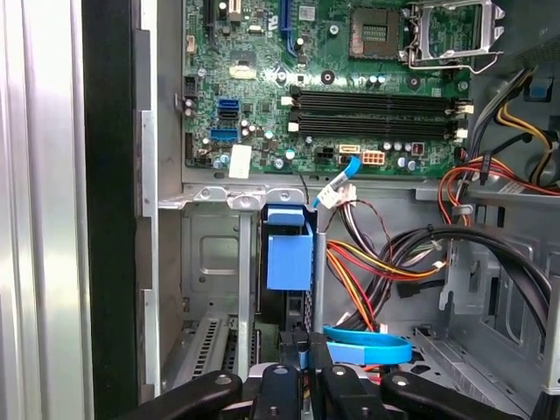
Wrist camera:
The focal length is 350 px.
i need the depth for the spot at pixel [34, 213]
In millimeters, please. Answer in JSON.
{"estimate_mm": 307}
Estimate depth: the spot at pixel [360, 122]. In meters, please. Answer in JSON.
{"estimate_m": 0.293}
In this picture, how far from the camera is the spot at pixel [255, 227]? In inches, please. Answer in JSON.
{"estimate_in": 6.7}
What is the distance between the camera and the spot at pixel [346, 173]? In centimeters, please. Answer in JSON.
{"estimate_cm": 25.1}
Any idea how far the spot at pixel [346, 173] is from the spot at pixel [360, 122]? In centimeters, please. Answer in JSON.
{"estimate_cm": 6.7}
